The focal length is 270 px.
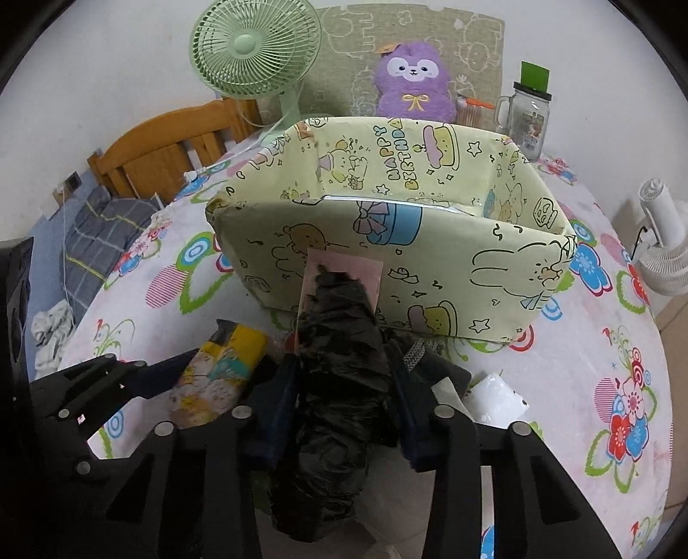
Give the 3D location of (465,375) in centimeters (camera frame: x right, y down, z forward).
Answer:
(6.6, 4.3, 12.6)

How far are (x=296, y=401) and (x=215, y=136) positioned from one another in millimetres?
744

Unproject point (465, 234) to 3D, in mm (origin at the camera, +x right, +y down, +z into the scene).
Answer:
(50, -25, 97)

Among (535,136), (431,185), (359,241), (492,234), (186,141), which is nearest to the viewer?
(492,234)

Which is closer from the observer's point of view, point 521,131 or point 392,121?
point 392,121

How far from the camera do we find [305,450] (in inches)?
3.13

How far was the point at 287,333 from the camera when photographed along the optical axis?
185mm

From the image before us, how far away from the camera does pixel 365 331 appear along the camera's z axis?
0.332ft

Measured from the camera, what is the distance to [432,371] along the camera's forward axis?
0.12 m

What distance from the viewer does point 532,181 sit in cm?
12.4

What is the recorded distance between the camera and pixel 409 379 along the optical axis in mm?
94

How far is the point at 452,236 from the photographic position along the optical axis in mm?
99

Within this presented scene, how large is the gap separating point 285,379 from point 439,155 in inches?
8.47

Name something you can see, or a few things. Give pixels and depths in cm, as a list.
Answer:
- pink slip (362, 271): 12.1 cm

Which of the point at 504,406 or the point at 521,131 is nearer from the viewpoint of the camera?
the point at 504,406

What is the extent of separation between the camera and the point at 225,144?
0.61 m

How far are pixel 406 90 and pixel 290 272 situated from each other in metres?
0.40

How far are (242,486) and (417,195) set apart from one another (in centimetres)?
25.5
